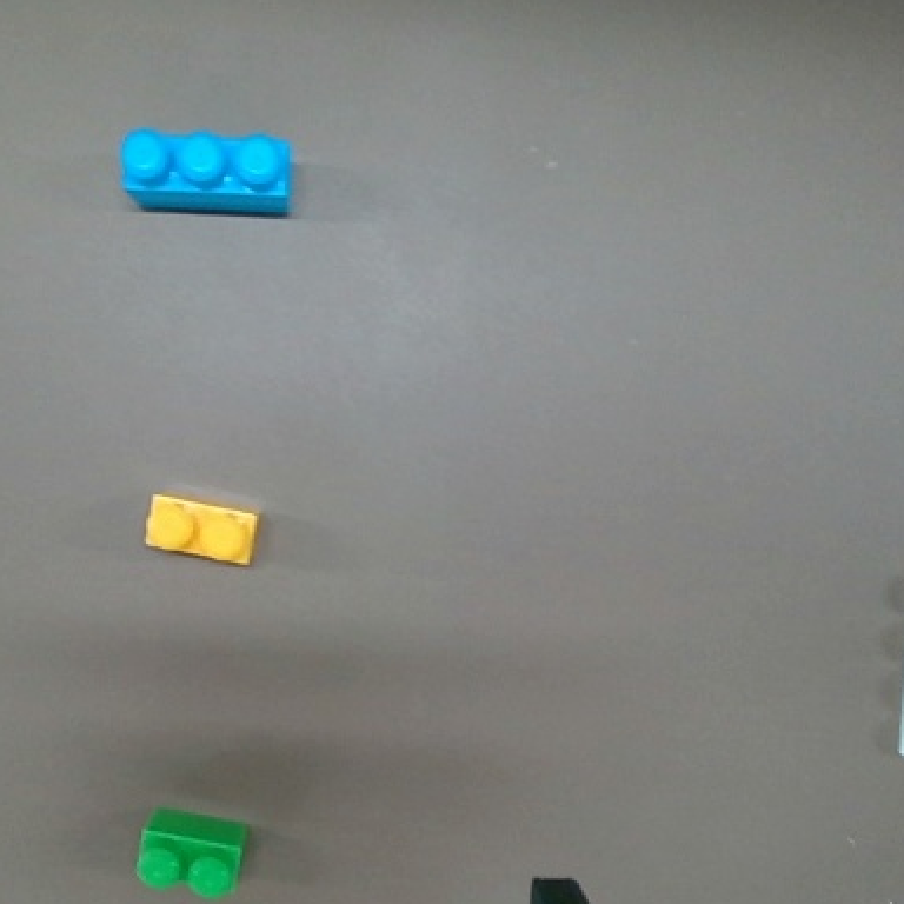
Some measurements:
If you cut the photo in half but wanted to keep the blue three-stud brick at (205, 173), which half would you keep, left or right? left
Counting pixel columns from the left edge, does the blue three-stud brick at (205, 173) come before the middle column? yes
